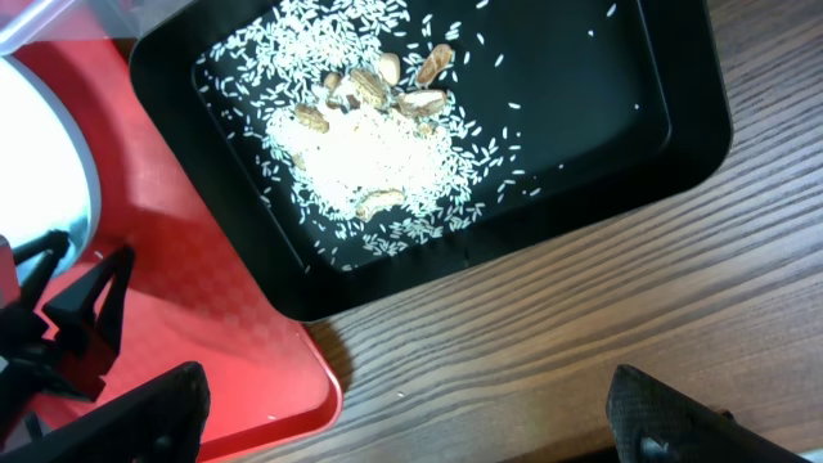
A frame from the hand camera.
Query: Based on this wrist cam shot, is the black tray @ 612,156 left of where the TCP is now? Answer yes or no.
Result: no
